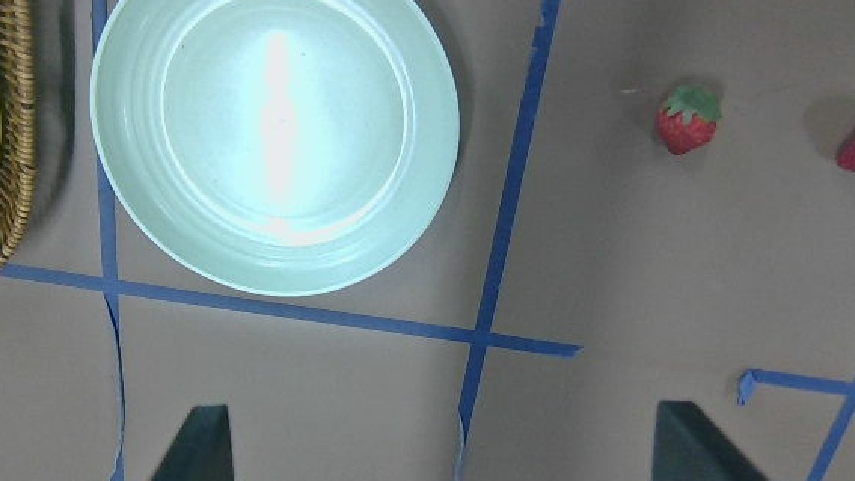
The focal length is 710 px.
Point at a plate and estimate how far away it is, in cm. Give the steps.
Location: (276, 103)
Edges: (91, 111), (457, 111)
Apparent size = 457 - 91 = 366 px
Real size ≈ 19.3 cm
Distance = focal length * real size / apparent size = 710 * 19.3 / 366 = 37.4 cm
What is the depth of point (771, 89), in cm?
37.1
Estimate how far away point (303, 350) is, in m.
0.456
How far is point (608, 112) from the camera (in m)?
0.382
